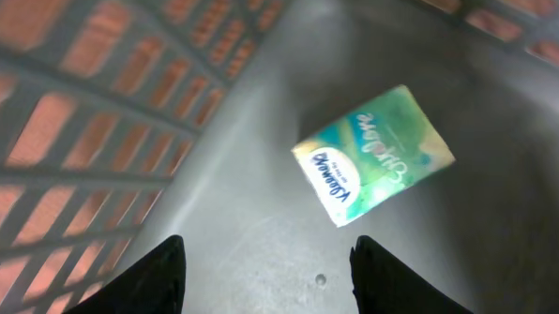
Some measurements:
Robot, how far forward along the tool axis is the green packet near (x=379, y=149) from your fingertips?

7.6 cm.

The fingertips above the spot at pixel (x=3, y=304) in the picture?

Yes.

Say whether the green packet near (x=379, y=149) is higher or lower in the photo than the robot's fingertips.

Higher.

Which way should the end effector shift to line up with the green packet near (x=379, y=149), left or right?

Right.

